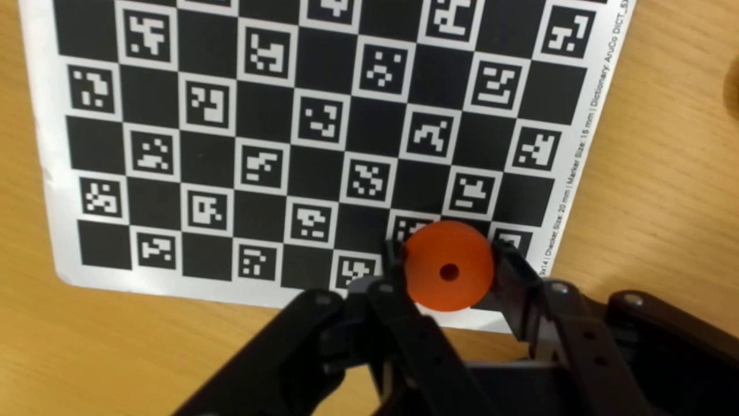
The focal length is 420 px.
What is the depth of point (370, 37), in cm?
14.2
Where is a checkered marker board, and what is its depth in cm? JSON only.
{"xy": [270, 130], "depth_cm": 15.3}
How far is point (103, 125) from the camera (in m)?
0.152
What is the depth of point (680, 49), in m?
0.148
